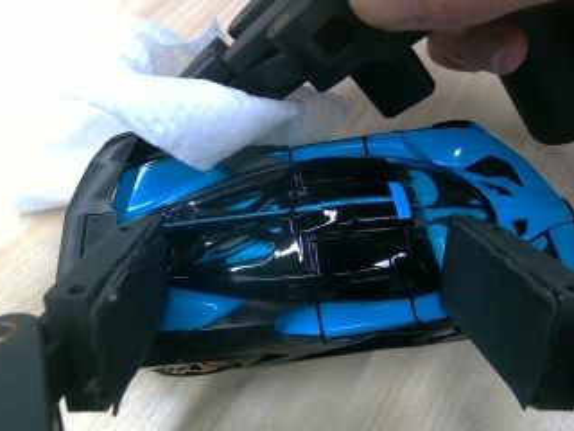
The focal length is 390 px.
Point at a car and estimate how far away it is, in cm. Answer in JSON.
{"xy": [307, 227], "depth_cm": 9.7}
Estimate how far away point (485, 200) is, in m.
0.102
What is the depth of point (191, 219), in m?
0.098
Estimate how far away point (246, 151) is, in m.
0.124
